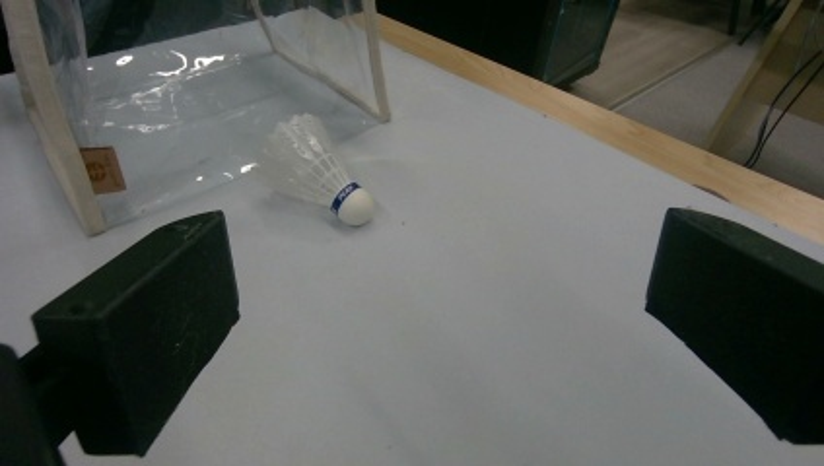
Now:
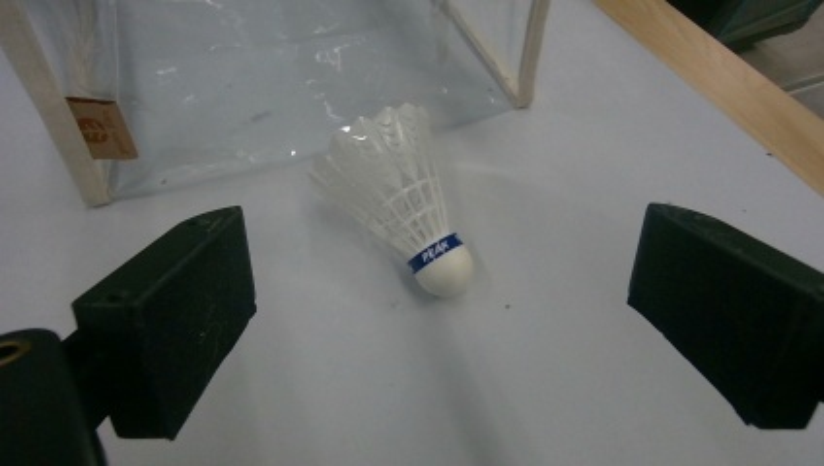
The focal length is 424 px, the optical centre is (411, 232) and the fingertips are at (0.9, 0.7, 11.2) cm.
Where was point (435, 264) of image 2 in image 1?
[347, 201]
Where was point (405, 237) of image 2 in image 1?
[324, 190]
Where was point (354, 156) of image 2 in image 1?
[280, 144]
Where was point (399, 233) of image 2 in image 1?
[320, 189]
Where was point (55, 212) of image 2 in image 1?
[62, 246]
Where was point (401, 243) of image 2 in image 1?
[323, 196]
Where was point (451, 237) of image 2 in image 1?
[354, 184]
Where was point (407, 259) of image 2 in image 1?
[330, 206]
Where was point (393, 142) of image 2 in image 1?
[302, 134]
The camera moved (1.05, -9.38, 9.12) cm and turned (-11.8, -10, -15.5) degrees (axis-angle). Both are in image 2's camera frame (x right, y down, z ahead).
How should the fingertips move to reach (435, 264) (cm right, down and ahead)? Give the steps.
Same point in image 1: (347, 201)
Lens distortion: small
Without the rotation = (347, 201) rotated by (11.8, 10, 15.5) degrees = (443, 106)
Disparity in y = 106 − 264 = -158 px
Pixels from centre = 106 − 232 = -126 px
Depth = (focal length × move down − pixels from centre × move ahead) / disparity = (424 × (-9.38) − (-126) × 9.12) / (-158) = (-3977.12 − (-1149.12)) / (-158) = -2828 / (-158) = 17.9 cm
Right of the camera = (x − centre x) × depth / focal length = (435 − 411) × 17.9 / 424 = 1.0 cm
Down from the camera = (y − centre y) × depth / focal length = (264 − 232) × 17.9 / 424 = 1.4 cm
From the fingertips = (right, down, depth) − fingertips = (1.0, 1.4, 17.9) − (0.9, 0.7, 11.2) = (0.1, 0.7, 6.7) cm
Between the fingers? no
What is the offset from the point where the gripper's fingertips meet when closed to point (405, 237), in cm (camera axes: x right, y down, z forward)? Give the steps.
Same point in image 1: (324, 190)
Lens distortion: small
Without the rotation = (324, 190) rotated by (11.8, 10, 15.5) degrees = (423, 88)
Disparity in y = 88 − 237 = -149 px
Pixels from centre = 88 − 232 = -144 px
Depth = (focal length × move down − pixels from centre × move ahead) / disparity = (424 × (-9.38) − (-144) × 9.12) / (-149) = (-3977.12 − (-1313.28)) / (-149) = -2663.84 / (-149) = 17.9 cm
Right of the camera = (x − centre x) × depth / focal length = (405 − 411) × 17.9 / 424 = -0.3 cm
Down from the camera = (y − centre y) × depth / focal length = (237 − 232) × 17.9 / 424 = 0.2 cm
From the fingertips = (right, down, depth) − fingertips = (-0.3, 0.2, 17.9) − (0.9, 0.7, 11.2) = (-1.2, -0.5, 6.7) cm
Between the fingers? no
